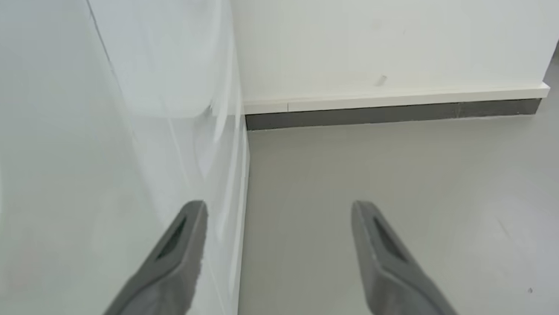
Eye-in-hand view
Query: The surface at <38, 129> vs the dark skirting at pixel <394, 114>: is the first one nearer the camera? Return JSON.
Result: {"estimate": true}
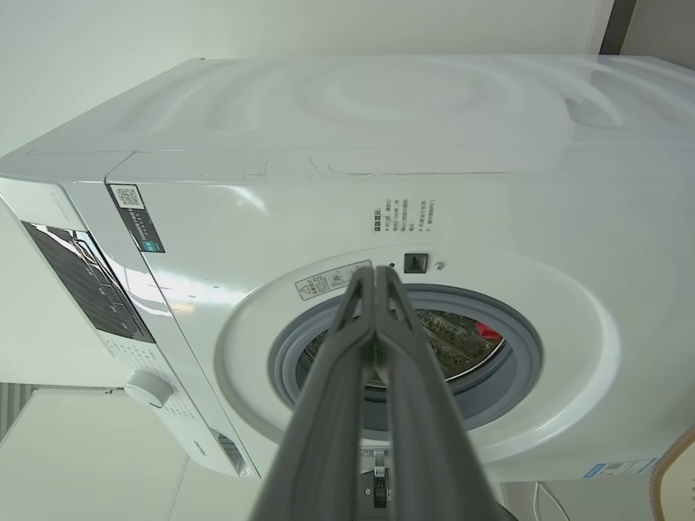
Query: The surface at <173, 468> vs the surface at <108, 265>: is the first one nearer the camera? Return JSON.
Result: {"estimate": false}
